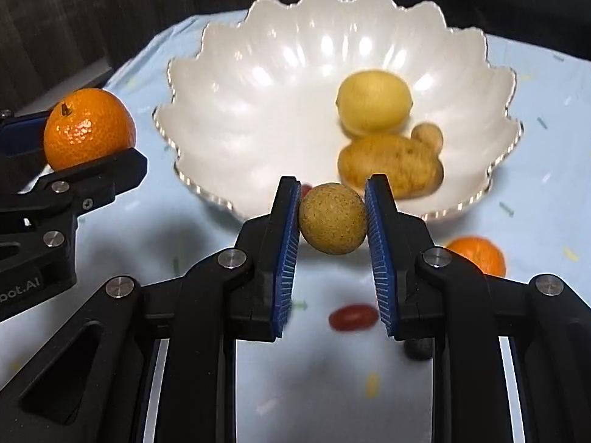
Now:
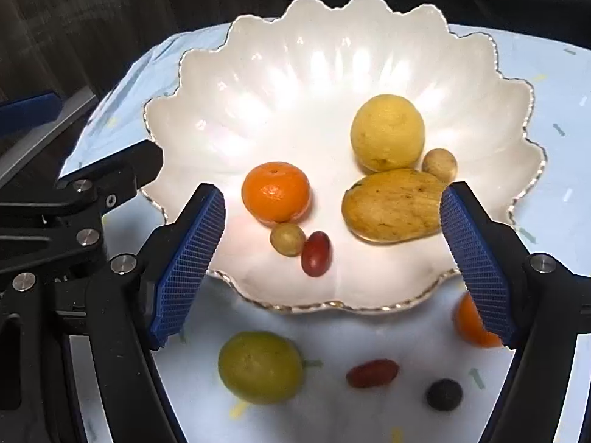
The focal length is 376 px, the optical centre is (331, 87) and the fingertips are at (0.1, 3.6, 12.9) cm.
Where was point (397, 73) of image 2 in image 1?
[398, 59]
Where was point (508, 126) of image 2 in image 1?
[492, 107]
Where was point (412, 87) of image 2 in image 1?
[411, 72]
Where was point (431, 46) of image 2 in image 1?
[430, 37]
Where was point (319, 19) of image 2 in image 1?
[331, 7]
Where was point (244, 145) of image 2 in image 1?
[252, 110]
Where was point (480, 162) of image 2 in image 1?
[464, 138]
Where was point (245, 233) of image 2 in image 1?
[246, 181]
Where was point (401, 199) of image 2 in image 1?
[391, 156]
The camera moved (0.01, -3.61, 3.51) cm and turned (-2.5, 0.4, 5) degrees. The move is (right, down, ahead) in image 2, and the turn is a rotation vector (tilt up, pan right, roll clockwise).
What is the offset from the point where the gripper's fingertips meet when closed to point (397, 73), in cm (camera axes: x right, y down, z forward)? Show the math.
Same point in image 1: (398, 59)
Lens distortion: small
Corrected for the turn = (398, 59) rotated by (2.5, -0.4, -5) degrees = (392, 37)
Disparity in y = 37 - 73 = -36 px
Pixels from centre = 37 - 87 = -50 px
Depth = (focal length * move down - pixels from centre * move ahead) / disparity = (376 * (-3.61) - (-50) * 3.51) / (-36) = (-1357.36 - (-175.5)) / (-36) = -1181.86 / (-36) = 32.8 cm
Right of the camera = (x - centre x) * depth / focal length = (397 - 331) * 32.8 / 376 = 5.8 cm
Down from the camera = (y - centre y) * depth / focal length = (73 - 87) * 32.8 / 376 = -1.2 cm
From the fingertips = (right, down, depth) - fingertips = (5.8, -1.2, 32.8) - (0.1, 3.6, 12.9) = (5.7, -4.8, 19.9) cm
Is that point where the fingertips would close? no
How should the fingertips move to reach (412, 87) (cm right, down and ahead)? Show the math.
Same point in image 1: (411, 72)
Lens distortion: small
Corrected for the turn = (411, 72) rotated by (2.5, -0.4, -5) degrees = (406, 49)
Disparity in y = 49 - 87 = -38 px
Pixels from centre = 49 - 87 = -38 px
Depth = (focal length * move down - pixels from centre * move ahead) / disparity = (376 * (-3.61) - (-38) * 3.51) / (-38) = (-1357.36 - (-133.38)) / (-38) = -1223.98 / (-38) = 32.2 cm
Right of the camera = (x - centre x) * depth / focal length = (412 - 331) * 32.2 / 376 = 6.9 cm
Down from the camera = (y - centre y) * depth / focal length = (87 - 87) * 32.2 / 376 = 0.0 cm
From the fingertips = (right, down, depth) - fingertips = (6.9, 0.0, 32.2) - (0.1, 3.6, 12.9) = (6.8, -3.6, 19.3) cm
Is that point where the fingertips would close? no
